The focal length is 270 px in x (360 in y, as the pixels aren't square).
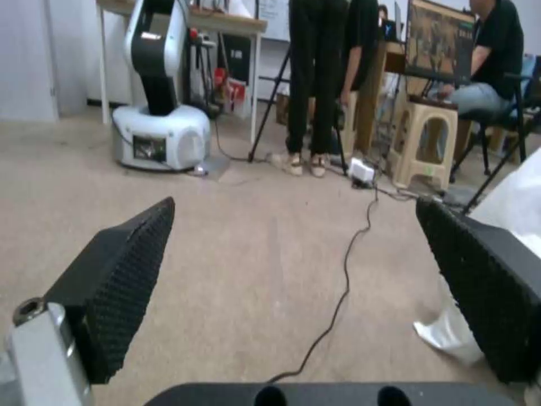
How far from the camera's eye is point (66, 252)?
86.7 cm

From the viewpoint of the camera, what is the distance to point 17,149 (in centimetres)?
148.3

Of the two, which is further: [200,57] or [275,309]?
[200,57]

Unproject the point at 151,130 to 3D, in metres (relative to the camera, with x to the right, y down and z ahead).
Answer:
(-0.633, -0.286, 1.427)

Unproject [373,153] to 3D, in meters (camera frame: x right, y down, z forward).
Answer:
(0.903, -0.333, 2.444)

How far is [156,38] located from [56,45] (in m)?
1.29

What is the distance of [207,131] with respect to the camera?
1642 mm

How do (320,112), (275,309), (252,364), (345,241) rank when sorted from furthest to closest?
(320,112), (345,241), (275,309), (252,364)

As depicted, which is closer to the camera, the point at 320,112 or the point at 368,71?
the point at 320,112

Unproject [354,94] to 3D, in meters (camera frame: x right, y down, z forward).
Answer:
(0.687, -0.685, 2.293)

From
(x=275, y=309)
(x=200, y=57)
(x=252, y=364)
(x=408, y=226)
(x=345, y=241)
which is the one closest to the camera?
(x=252, y=364)

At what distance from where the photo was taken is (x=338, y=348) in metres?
0.72

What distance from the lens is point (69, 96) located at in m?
2.22

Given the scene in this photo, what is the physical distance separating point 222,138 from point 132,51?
947 millimetres

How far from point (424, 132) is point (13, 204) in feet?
7.49

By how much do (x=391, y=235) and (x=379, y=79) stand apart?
1.37 m

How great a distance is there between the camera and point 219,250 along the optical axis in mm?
1006

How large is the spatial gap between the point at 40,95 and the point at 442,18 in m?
2.81

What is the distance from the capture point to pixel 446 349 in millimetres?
726

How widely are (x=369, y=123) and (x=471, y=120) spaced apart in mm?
748

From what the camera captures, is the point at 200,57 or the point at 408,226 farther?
the point at 200,57

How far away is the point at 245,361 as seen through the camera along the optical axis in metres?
0.66

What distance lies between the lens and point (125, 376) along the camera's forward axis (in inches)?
22.80
